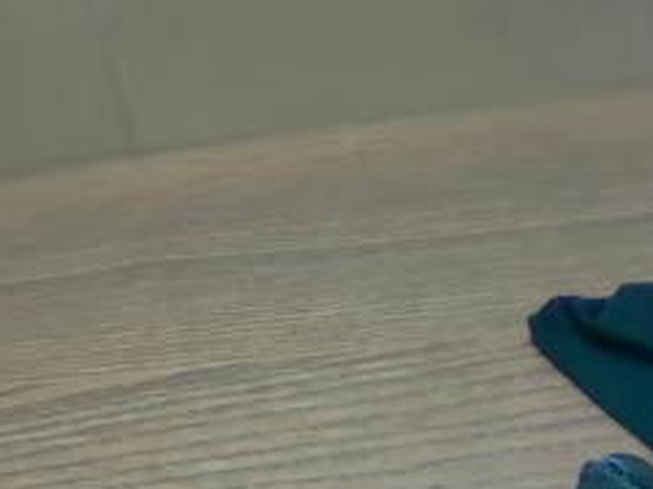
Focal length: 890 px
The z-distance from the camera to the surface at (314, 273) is 476 mm.
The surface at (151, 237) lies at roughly 528 mm from the camera.
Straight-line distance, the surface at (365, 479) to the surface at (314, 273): 148 mm.
